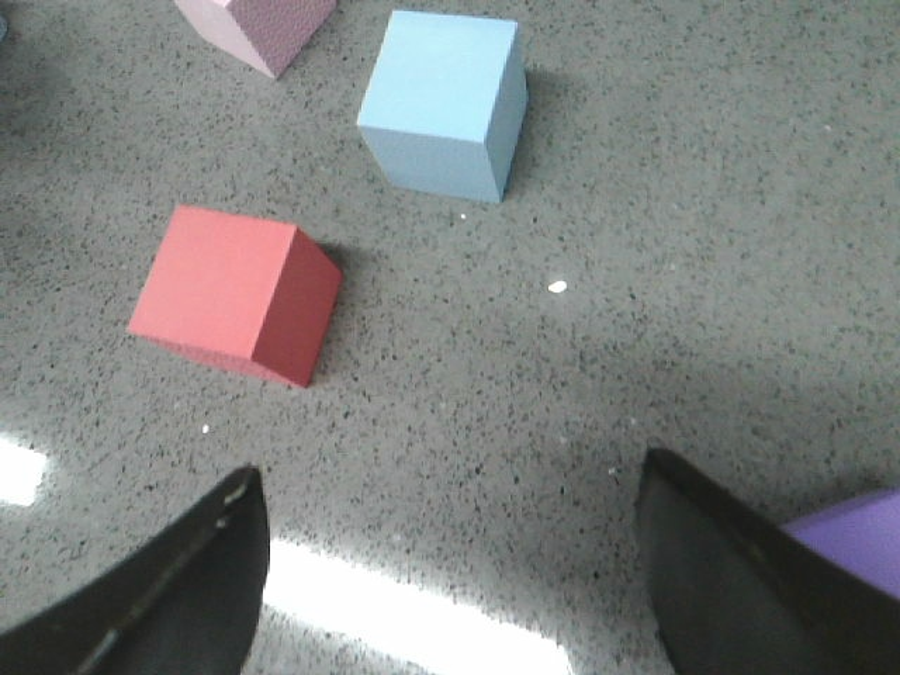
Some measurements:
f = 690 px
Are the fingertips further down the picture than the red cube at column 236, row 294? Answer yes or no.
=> Yes.
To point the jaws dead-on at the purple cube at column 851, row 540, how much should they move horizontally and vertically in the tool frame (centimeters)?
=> The alignment correction needed for the purple cube at column 851, row 540 in the tool frame is 12.5 centimetres to the right and 7.2 centimetres down.
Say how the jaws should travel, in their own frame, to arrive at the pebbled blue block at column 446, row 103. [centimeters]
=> The end effector reaches the pebbled blue block at column 446, row 103 with its fingertips after moving 0.4 centimetres to the left, 5.4 centimetres up and 21.3 centimetres forward.
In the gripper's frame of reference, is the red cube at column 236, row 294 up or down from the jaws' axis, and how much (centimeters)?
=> The up/down move of the end effector in its own frame that lines it up with the red cube at column 236, row 294 is 2.1 centimetres down.
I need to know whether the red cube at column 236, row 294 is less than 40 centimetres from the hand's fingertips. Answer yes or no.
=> Yes.
